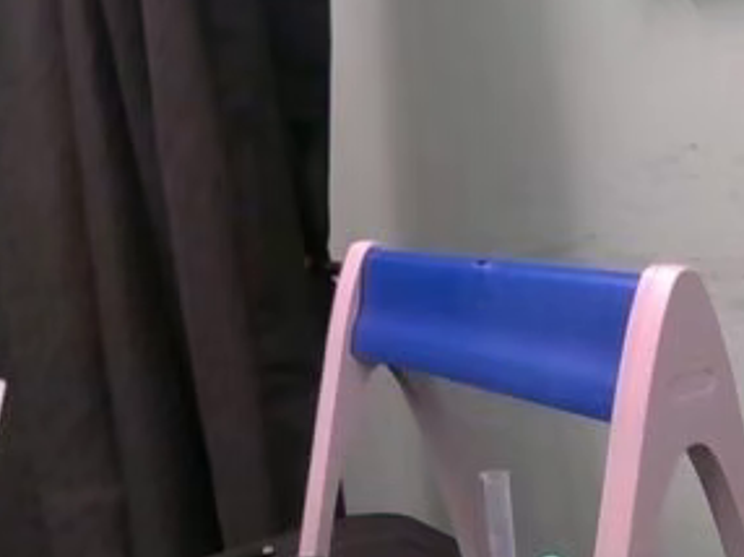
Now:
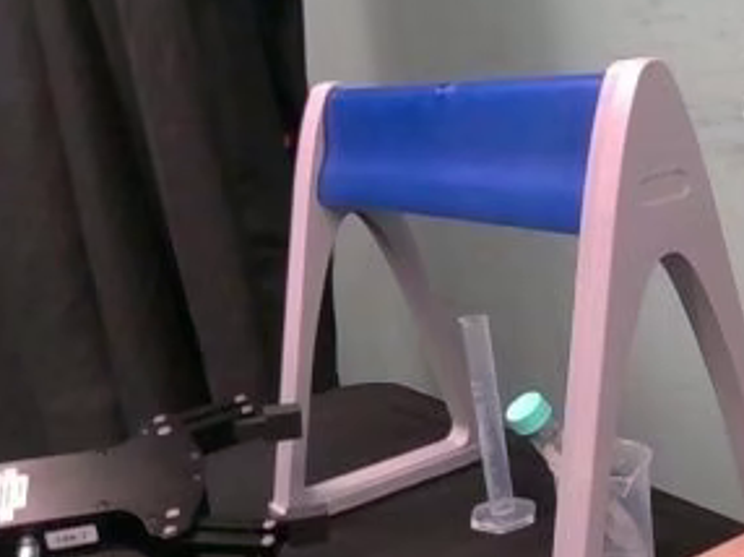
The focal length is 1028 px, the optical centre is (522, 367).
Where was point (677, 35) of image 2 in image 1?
[690, 192]
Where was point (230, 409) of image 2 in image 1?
out of view
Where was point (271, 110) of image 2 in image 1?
[296, 237]
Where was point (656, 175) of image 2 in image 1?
[685, 372]
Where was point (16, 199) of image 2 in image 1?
[41, 310]
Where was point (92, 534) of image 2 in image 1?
out of view
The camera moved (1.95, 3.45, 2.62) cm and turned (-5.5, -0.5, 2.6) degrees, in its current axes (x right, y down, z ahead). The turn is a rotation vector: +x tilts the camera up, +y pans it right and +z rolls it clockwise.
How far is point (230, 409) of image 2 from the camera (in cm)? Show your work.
Match in image 1: out of view, so can't triangulate
Estimated depth ≈ 53.3 cm
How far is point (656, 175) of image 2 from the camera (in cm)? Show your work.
Match in image 1: (685, 372)
Lens distortion: small
Corrected for the turn = (685, 372) rotated by (5.5, 0.5, -2.6) degrees = (693, 265)
Parallax in y = 265 - 175 = 90 px
Pixels from centre = 265 - 367 = -102 px
Depth = (focal length * move down - pixels from centre * move ahead) / parallax = (1028 * 3.45 - (-102) * 2.62) / 90 = (3546.6 - (-267.24)) / 90 = 3813.84 / 90 = 42.4 cm
